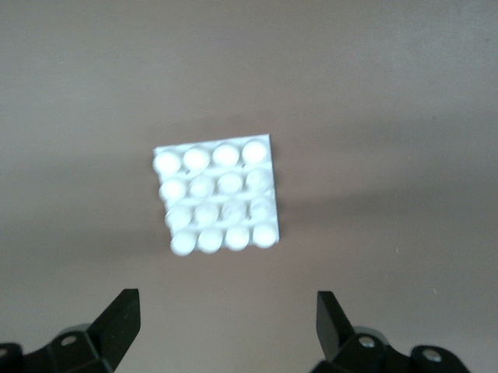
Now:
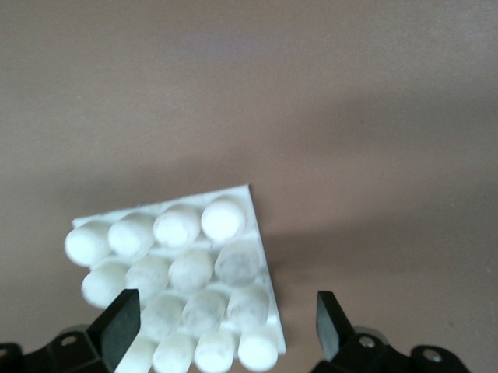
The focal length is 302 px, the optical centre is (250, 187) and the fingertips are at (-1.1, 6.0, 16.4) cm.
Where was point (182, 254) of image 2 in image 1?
[226, 173]
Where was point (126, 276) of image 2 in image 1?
[191, 184]
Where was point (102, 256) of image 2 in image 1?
[177, 170]
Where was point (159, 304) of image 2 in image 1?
[206, 204]
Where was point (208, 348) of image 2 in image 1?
[235, 231]
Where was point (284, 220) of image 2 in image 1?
[287, 157]
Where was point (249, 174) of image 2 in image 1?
[270, 128]
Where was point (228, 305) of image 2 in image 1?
[250, 205]
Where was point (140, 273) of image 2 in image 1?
[199, 183]
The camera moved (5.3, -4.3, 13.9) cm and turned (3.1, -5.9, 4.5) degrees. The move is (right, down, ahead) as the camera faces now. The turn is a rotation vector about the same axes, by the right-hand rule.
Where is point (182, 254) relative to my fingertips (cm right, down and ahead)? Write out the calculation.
Match in image 1: (226, 173)
Lens distortion: small
Corrected for the turn = (226, 173) rotated by (-3.1, 5.9, -4.5) degrees = (257, 190)
Parallax in x = 257 - 182 = 75 px
Pixels from centre = 257 - 250 = 7 px
Depth = (focal length · move right - pixels from centre · move ahead) / parallax = (302 · 5.3 - 7 · 13.9) / 75 = (1600.6 - 97.3) / 75 = 1503.3 / 75 = 20.0 cm
Right of the camera = (x - centre x) · depth / focal length = (182 - 250) · 20.0 / 302 = -4.5 cm
Down from the camera = (y - centre y) · depth / focal length = (254 - 187) · 20.0 / 302 = 4.4 cm
From the fingertips = (right, down, depth) - fingertips = (-4.5, 4.4, 20.0) - (-1.1, 6.0, 16.4) = (-3.4, -1.6, 3.6) cm
If I closed now, would that point be between the fingertips? no
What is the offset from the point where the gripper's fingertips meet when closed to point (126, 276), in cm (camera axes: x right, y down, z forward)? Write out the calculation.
Match in image 1: (191, 184)
Lens distortion: small
Corrected for the turn = (191, 184) rotated by (-3.1, 5.9, -4.5) degrees = (223, 204)
Parallax in x = 223 - 126 = 97 px
Pixels from centre = 223 - 250 = -27 px
Depth = (focal length · move right - pixels from centre · move ahead) / parallax = (302 · 5.3 - (-27) · 13.9) / 97 = (1600.6 - (-375.3)) / 97 = 1975.9 / 97 = 20.4 cm
Right of the camera = (x - centre x) · depth / focal length = (126 - 250) · 20.4 / 302 = -8.4 cm
Down from the camera = (y - centre y) · depth / focal length = (276 - 187) · 20.4 / 302 = 6.0 cm
From the fingertips = (right, down, depth) - fingertips = (-8.4, 6.0, 20.4) - (-1.1, 6.0, 16.4) = (-7.3, 0.0, 4.0) cm
If I closed now, would that point be between the fingertips? no
